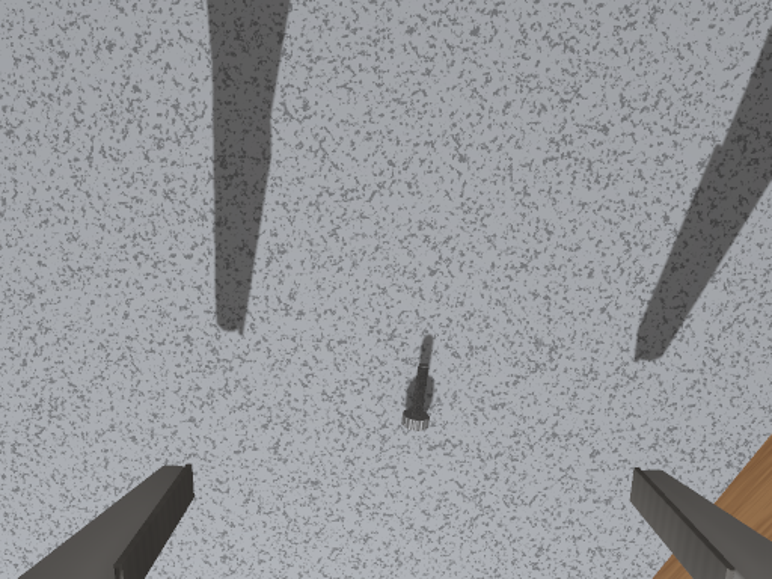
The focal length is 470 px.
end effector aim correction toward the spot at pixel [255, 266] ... left by 4.0cm and up by 4.7cm
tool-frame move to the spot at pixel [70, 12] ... left by 8.1cm, up by 10.7cm and forward by 2.5cm
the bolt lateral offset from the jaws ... right by 0.2cm
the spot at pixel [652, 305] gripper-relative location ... right by 6.2cm, up by 3.7cm and forward by 1.9cm
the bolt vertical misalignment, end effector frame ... up by 1.0cm
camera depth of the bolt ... 12.3cm
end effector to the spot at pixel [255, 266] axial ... 2.3cm
